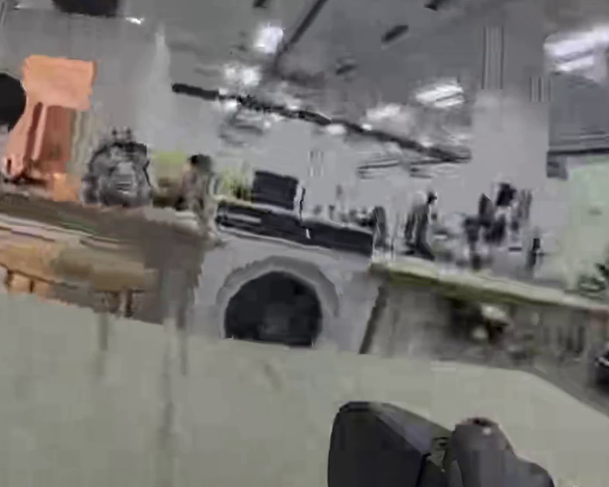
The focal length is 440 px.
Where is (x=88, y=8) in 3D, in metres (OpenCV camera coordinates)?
(-2.958, -3.521, 5.330)

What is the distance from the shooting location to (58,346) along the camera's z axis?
61.7 cm

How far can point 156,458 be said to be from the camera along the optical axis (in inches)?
17.31

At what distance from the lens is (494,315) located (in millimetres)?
4423

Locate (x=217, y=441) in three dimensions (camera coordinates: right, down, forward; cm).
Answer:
(-9.3, 24.9, 52.0)

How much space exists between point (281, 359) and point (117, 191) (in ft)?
3.278

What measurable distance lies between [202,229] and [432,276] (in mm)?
901

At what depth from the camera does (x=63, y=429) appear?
419 millimetres

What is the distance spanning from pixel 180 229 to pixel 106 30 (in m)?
5.716

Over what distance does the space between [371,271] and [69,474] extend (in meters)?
1.381

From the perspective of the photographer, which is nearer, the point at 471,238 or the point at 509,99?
the point at 471,238

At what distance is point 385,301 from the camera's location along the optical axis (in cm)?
175.5

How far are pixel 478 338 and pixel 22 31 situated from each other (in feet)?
24.067

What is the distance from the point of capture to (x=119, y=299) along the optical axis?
1598 millimetres

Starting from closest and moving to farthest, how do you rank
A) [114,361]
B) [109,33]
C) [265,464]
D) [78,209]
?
[265,464] < [114,361] < [78,209] < [109,33]

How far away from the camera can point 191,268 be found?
152.6 centimetres

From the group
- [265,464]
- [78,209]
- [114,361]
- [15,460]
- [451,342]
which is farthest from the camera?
[451,342]

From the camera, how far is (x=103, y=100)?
5.765 meters

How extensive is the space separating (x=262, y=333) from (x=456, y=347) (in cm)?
337.0

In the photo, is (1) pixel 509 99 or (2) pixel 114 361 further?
(1) pixel 509 99

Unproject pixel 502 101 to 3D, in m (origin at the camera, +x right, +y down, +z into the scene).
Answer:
(3.336, -2.106, 6.720)

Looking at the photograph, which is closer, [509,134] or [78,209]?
[78,209]

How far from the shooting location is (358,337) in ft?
5.634
